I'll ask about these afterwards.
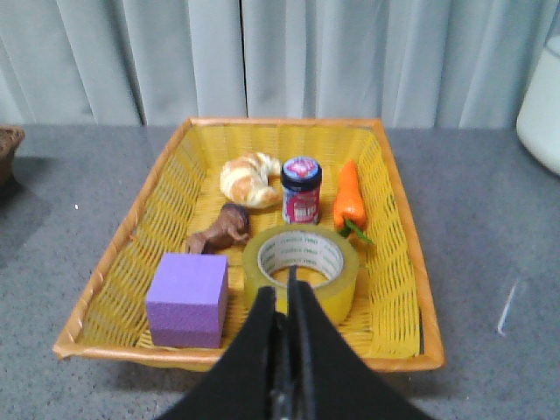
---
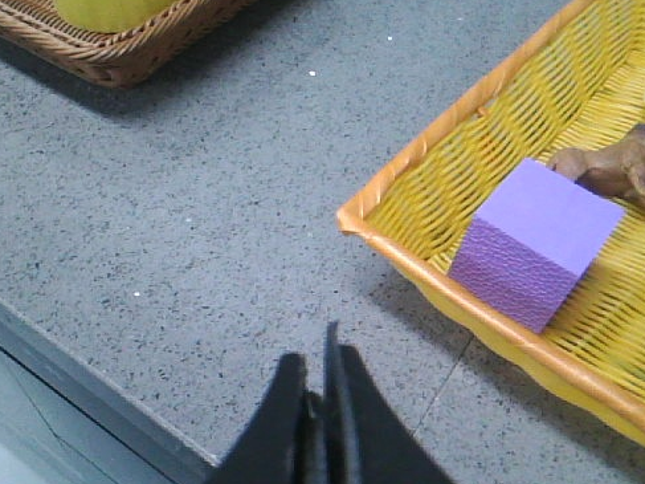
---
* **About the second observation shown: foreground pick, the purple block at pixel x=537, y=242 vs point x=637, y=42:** the purple block at pixel x=537, y=242
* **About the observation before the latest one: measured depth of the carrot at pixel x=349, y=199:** 20.0 inches
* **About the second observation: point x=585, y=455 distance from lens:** 13.4 inches
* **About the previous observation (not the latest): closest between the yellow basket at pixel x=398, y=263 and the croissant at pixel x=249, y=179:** the yellow basket
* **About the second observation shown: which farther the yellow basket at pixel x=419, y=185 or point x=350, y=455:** the yellow basket at pixel x=419, y=185
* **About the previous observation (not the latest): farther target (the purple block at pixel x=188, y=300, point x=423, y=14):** point x=423, y=14
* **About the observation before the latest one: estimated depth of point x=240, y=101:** 30.0 inches
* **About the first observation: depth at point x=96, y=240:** 20.9 inches
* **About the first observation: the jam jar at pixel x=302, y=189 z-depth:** 19.1 inches
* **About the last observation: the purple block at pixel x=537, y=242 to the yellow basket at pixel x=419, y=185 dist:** 3.1 inches
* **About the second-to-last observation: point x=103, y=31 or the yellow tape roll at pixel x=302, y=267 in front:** the yellow tape roll at pixel x=302, y=267
